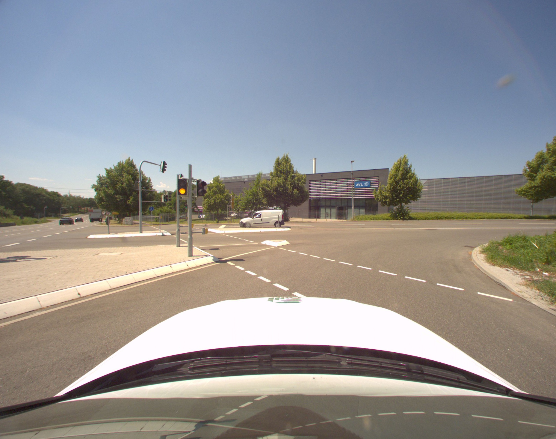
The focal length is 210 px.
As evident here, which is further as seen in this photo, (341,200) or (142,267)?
(341,200)

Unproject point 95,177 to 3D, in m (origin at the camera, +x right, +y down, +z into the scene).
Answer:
(-30.30, -6.60, 33.88)

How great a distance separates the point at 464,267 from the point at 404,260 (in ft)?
5.42

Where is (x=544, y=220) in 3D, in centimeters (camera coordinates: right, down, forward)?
(2941, 26, 2327)

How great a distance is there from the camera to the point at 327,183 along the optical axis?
2082 inches

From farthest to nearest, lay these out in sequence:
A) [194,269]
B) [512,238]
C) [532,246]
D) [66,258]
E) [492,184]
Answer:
[492,184], [512,238], [532,246], [66,258], [194,269]

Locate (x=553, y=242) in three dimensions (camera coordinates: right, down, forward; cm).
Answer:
(991, 86, 761)

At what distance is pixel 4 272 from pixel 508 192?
57.9m

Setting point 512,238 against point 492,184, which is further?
point 492,184

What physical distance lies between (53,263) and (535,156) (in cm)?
4289

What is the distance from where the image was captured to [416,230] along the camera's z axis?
1780cm

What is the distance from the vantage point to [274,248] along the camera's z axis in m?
10.1

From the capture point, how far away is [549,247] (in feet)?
22.0

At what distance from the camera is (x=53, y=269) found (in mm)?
5554

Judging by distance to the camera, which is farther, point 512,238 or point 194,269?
point 512,238

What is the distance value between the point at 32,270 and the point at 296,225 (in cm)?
2114

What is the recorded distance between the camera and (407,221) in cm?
2643

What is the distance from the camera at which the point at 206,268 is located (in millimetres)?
6326

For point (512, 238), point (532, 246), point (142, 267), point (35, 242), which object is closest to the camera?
point (142, 267)

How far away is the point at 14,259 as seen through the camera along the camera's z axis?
22.3 ft

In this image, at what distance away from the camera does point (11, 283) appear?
435cm

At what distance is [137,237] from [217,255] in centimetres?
971

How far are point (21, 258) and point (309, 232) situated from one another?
14.9 meters
